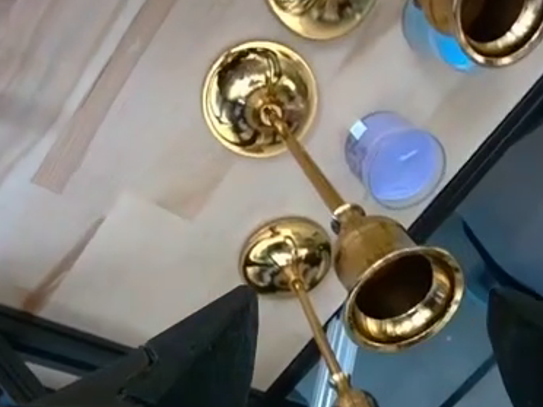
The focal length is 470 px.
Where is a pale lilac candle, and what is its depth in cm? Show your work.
Pixel: (394, 156)
Endpoints: (365, 117), (425, 195)
Size in pixels = sqrt((425 - 365)^2 + (195 - 117)^2) = 98 px
Physical size: about 6.3 cm
Depth = focal length * physical size / size in pixels = 470 * 6.3 / 98 = 30.2 cm
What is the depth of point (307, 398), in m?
0.40
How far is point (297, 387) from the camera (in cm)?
40.2
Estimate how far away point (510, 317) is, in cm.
9.3
